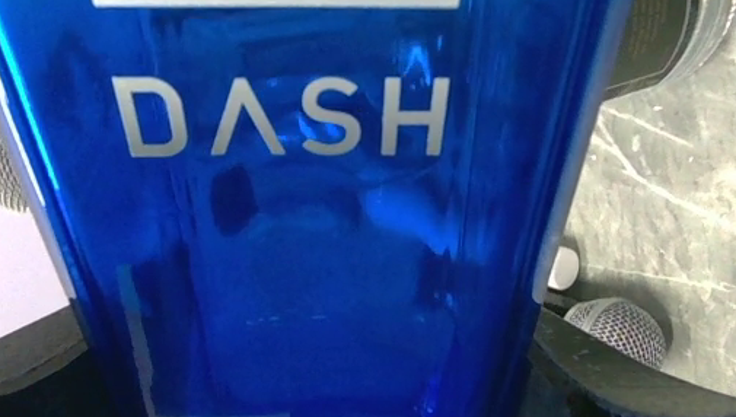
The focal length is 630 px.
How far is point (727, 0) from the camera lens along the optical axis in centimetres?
26.5

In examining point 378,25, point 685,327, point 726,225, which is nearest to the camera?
point 378,25

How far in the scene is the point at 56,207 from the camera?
70mm

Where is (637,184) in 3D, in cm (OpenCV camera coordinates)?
(14.4, -1.3, 33.8)

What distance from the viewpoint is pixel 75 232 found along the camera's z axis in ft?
0.235

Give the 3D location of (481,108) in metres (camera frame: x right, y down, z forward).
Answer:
(0.012, -0.011, 0.068)

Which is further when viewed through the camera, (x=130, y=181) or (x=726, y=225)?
(x=726, y=225)

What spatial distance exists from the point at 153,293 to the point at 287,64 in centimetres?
3.4

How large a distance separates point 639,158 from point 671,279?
0.220 feet

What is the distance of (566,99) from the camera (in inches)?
2.72

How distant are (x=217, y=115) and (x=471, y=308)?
4.2cm

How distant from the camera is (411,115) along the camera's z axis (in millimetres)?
68

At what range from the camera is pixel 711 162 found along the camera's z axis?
0.300 meters

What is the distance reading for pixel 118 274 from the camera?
76mm

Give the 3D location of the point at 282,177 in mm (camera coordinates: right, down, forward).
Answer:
(-10, -4, 71)

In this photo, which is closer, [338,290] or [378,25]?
[378,25]

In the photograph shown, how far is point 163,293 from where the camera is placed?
0.078 meters

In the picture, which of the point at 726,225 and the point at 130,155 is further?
the point at 726,225

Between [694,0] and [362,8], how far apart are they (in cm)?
23.7

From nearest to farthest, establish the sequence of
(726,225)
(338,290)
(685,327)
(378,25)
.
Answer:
(378,25), (338,290), (726,225), (685,327)

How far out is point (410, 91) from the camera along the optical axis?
66 millimetres

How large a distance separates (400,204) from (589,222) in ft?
1.069

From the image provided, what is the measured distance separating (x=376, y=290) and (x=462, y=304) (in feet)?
0.039
